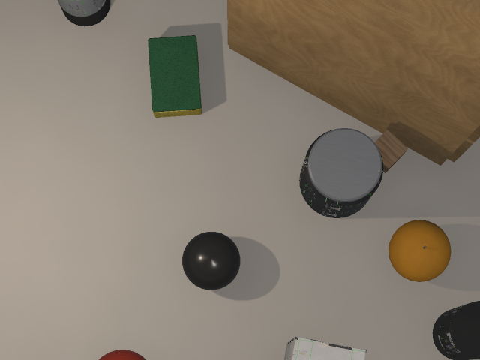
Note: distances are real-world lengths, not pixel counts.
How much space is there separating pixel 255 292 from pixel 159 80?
0.27 metres

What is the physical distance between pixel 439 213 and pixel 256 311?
245mm

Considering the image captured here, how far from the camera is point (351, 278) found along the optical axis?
1.44 m

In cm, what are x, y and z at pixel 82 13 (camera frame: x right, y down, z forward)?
(-18.4, -19.3, 143.4)

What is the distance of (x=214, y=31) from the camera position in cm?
148.5

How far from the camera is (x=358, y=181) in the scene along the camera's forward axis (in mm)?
1331

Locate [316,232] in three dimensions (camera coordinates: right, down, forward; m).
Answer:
(0.090, 0.061, 1.446)

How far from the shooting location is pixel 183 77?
56.56 inches

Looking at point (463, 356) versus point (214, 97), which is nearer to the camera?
point (463, 356)

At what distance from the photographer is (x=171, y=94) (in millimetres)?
1433

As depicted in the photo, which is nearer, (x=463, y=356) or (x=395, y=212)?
(x=463, y=356)

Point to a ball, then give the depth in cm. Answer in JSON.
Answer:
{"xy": [211, 260], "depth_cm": 137.3}

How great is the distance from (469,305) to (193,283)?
0.31m

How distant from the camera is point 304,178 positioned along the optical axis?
1.36m

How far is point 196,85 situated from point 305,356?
1.234 feet

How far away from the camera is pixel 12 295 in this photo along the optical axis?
4.697ft

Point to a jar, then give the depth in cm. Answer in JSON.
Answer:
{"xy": [340, 172], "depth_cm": 133.2}

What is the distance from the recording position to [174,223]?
4.746ft
